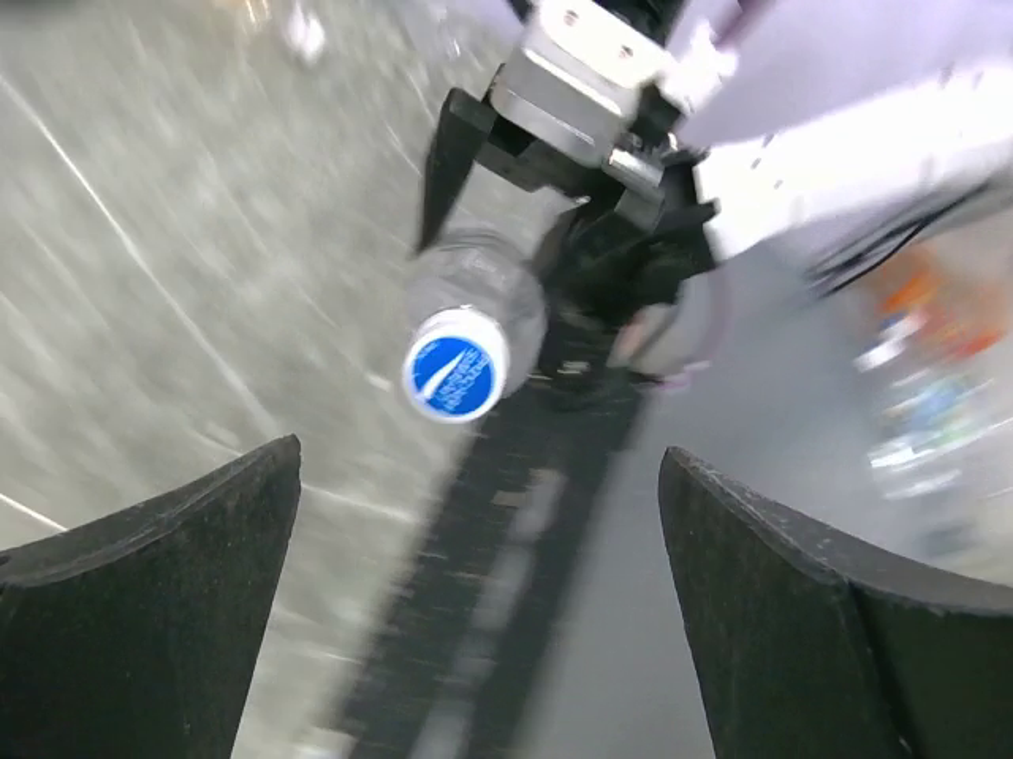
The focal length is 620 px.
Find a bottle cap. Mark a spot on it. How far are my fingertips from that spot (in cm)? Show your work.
Where the fingertips would meet: at (479, 457), depth ≈ 14.9 cm
Bottle cap: at (455, 367), depth ≈ 18.0 cm
Ahead = object depth - fingertip depth = 18.0 - 14.9 = 3.1 cm
Right of the fingertips ≈ -0.8 cm
Down from the fingertips ≈ -2.2 cm
Straight-line distance = √(ahead² + right² + down²) = √(3.1² + (-0.8)² + (-2.2)²) = 3.9 cm
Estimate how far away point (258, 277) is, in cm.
41.7
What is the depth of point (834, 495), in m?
0.596
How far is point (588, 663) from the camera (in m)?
0.413
